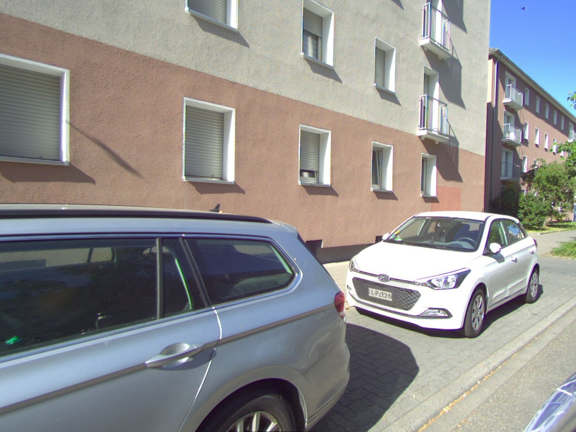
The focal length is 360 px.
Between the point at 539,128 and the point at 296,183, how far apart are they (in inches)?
1381

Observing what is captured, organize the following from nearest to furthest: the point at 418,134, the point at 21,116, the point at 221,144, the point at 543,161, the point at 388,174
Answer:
the point at 21,116 < the point at 221,144 < the point at 388,174 < the point at 418,134 < the point at 543,161

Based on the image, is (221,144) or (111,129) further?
(221,144)

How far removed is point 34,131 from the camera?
16.6 feet

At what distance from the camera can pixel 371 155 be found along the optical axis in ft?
32.6

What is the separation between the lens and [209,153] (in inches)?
274

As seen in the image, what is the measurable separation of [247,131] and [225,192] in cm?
130

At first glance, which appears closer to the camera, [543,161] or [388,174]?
[388,174]

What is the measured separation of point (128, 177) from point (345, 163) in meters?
5.45

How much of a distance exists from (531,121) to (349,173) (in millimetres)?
29933

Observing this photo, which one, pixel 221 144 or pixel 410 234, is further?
pixel 221 144

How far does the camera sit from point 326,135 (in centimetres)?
892

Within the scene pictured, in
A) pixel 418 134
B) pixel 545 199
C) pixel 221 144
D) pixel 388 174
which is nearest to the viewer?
pixel 221 144

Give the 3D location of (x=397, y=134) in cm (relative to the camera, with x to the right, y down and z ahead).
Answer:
(331, -236, 1083)

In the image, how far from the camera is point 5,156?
4556 millimetres

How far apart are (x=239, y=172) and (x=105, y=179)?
8.14ft

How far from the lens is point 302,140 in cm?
864

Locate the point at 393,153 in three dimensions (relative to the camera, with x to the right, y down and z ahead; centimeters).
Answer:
(315, -180, 1077)

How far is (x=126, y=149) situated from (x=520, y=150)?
32186mm

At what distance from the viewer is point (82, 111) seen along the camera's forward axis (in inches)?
203

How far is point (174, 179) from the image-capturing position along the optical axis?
6.15 m

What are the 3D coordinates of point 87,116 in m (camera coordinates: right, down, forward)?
(-2.97, -1.42, 5.21)

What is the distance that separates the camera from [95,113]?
529cm
